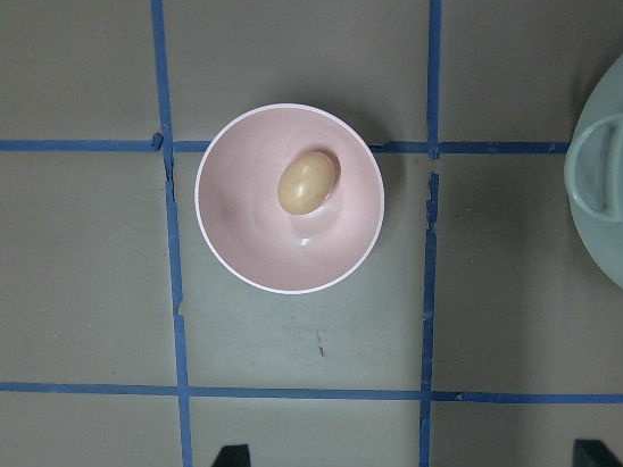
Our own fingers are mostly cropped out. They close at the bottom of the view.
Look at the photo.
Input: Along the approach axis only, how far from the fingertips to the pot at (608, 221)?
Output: 21.5 cm forward.
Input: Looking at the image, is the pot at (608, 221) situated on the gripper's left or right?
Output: Right, I think.
